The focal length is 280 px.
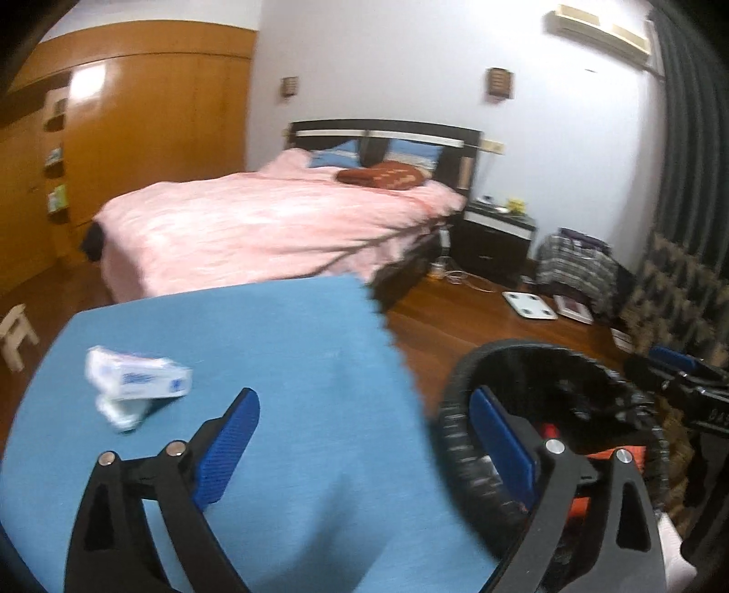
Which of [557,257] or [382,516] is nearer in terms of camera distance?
[382,516]

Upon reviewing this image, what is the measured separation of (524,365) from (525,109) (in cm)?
209.5

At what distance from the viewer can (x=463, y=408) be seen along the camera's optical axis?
24.7 cm

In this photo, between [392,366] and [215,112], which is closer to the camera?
[392,366]

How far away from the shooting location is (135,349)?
0.948 feet

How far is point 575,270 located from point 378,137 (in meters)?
1.856

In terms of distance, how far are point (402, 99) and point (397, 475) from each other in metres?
2.510

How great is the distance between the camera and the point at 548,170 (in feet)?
4.957

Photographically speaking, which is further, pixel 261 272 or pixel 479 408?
pixel 261 272

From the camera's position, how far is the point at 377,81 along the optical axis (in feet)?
5.999

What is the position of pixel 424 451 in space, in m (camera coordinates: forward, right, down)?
(0.230, 0.055, 0.129)

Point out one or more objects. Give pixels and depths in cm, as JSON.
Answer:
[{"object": "counter", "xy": [292, 347], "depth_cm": 33.9}, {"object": "box", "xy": [139, 380], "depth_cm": 18.5}]

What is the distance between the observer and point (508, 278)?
1.693 meters

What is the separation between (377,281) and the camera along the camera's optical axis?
109.4 centimetres

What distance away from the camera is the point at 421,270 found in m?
1.574

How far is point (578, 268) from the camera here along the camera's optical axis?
146.8 cm

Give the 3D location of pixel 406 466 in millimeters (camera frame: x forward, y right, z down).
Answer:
(216, 37, 136)

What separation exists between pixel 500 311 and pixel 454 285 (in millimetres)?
336
